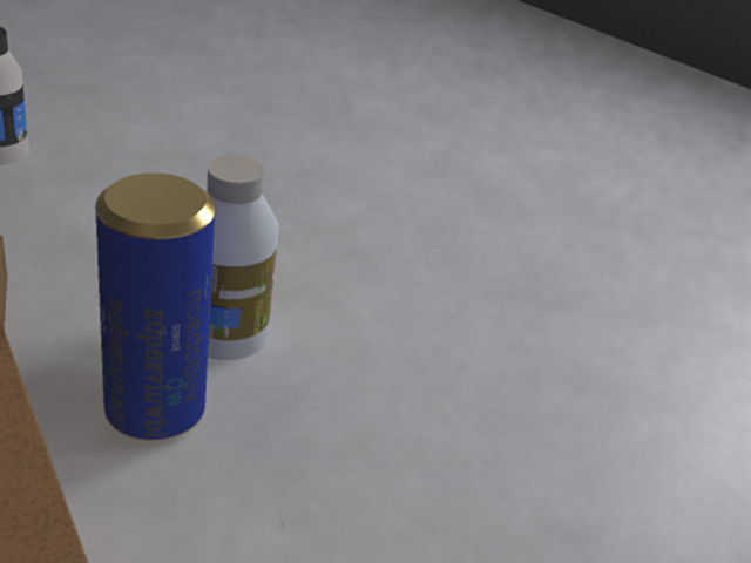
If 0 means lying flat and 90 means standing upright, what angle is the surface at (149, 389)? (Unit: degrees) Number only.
90

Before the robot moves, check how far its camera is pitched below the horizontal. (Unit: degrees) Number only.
35

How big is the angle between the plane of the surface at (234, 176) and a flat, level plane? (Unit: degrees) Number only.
1

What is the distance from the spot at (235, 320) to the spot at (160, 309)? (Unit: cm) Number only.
10

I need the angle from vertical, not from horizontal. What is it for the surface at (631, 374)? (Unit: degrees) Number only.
90

